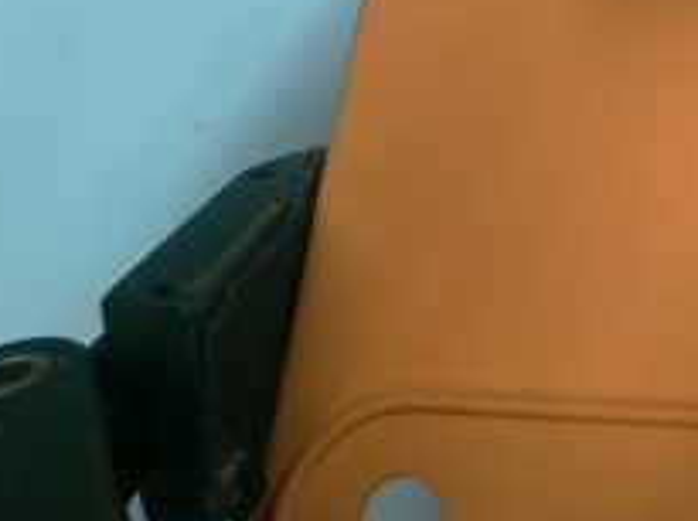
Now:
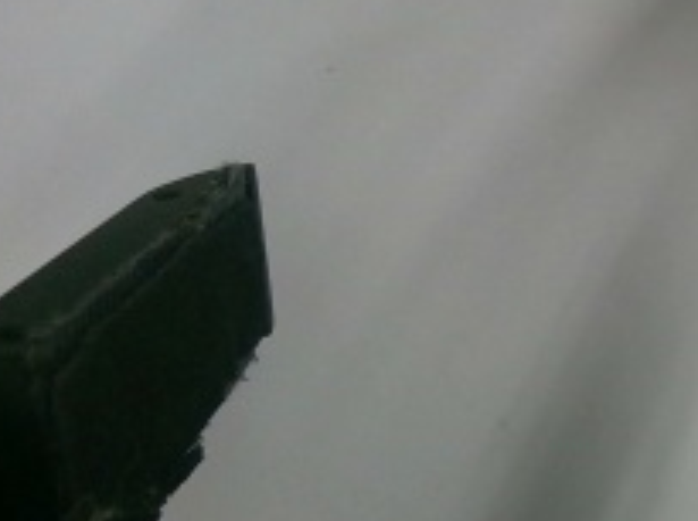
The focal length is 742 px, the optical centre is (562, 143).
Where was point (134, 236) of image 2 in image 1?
on the gripper
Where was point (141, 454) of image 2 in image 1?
on the gripper
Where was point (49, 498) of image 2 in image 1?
on the gripper
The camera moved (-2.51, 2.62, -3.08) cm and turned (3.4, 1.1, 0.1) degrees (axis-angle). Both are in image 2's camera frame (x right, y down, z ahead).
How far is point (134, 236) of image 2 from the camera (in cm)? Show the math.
In image 1: it moves with the camera, so can't triangulate
Depth by eye ≈ 7.1 cm
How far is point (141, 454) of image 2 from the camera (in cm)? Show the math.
In image 1: it moves with the camera, so can't triangulate
Depth by eye ≈ 6.6 cm
